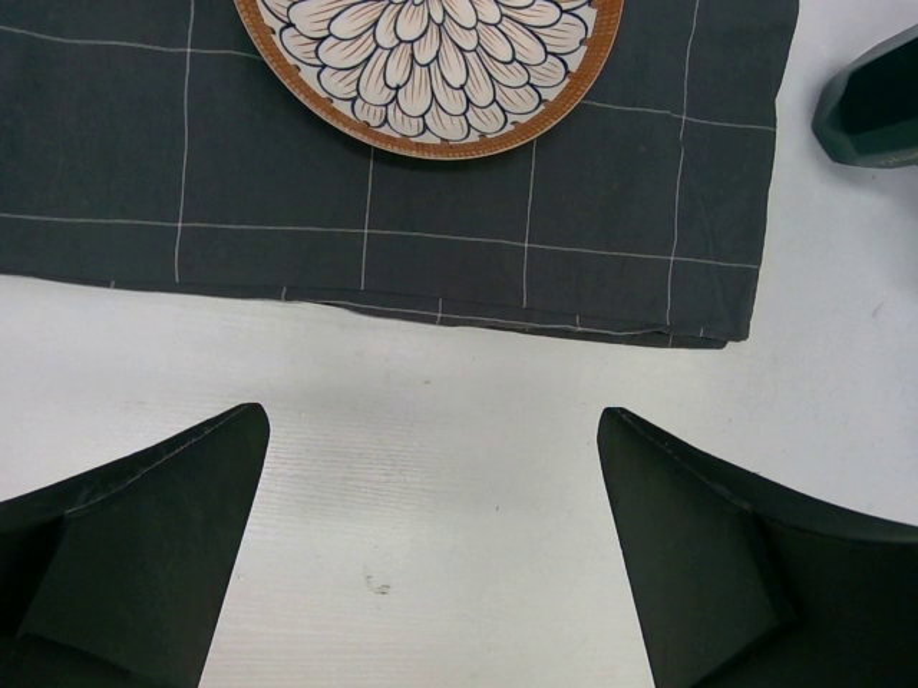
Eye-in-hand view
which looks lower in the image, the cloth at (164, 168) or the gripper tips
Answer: The gripper tips.
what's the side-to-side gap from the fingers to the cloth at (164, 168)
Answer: Left by 14.5 cm.
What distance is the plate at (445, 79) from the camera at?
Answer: About 31.0 cm.
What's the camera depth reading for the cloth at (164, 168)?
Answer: About 28.7 cm.
